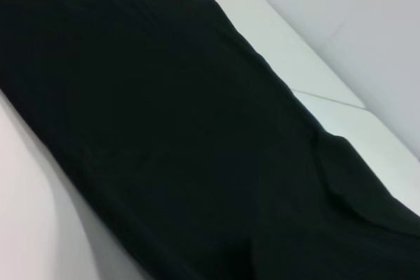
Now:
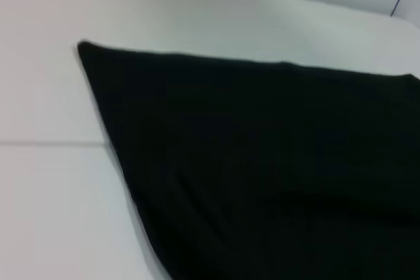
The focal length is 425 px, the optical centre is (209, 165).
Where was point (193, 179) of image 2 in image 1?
[26, 36]
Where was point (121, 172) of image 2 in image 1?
out of view
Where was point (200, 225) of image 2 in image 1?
[29, 68]
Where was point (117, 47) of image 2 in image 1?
out of view
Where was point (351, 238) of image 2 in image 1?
[151, 106]
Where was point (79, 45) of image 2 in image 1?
out of view
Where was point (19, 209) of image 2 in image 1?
out of view
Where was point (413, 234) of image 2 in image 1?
[197, 115]
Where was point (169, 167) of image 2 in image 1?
[4, 22]
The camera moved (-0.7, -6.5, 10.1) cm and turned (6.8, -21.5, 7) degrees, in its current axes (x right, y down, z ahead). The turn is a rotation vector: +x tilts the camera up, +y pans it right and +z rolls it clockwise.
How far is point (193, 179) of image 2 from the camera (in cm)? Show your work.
Same point in image 1: (26, 36)
Lens distortion: small
Without the rotation = (26, 36) rotated by (-6.8, 21.5, -7) degrees = (188, 110)
Disparity in y = 110 - 179 = -69 px
Pixels from centre = 110 - 165 = -55 px
Depth = (focal length * move down - pixels from centre * move ahead) / disparity = (425 * (-6.5) - (-55) * 10.1) / (-69) = (-2762.5 - (-555.5)) / (-69) = -2207 / (-69) = 32.0 cm
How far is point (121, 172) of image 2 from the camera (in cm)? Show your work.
Same point in image 1: out of view, so can't triangulate
Estimated depth: about 31.4 cm
